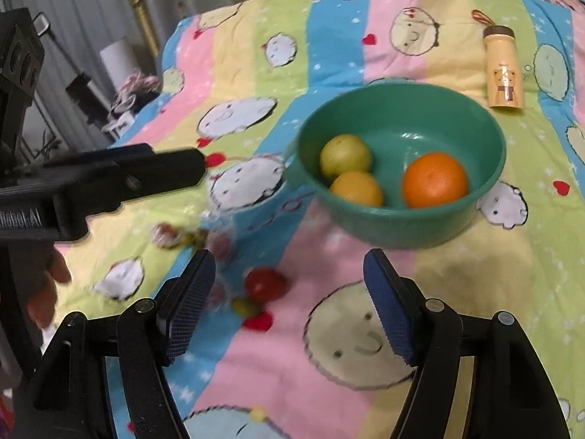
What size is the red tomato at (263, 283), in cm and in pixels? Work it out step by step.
Real size: about 3.6 cm
Edges: (245, 290), (285, 277)
Size in pixels = sqrt((285 - 245)^2 + (290 - 277)^2) = 42 px
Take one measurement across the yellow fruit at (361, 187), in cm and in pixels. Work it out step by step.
Real size: about 4.7 cm
Edges: (334, 180), (382, 193)
Size in pixels = sqrt((382 - 334)^2 + (193 - 180)^2) = 50 px
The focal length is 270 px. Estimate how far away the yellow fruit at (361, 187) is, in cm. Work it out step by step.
Depth = focal length * real size / size in pixels = 270 * 4.7 / 50 = 25.4 cm
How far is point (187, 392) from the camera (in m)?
0.158
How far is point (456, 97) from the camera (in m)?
0.246
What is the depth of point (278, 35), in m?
0.502
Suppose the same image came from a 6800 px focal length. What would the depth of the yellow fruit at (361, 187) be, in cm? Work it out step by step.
Depth = focal length * real size / size in pixels = 6800 * 4.7 / 50 = 639.2 cm
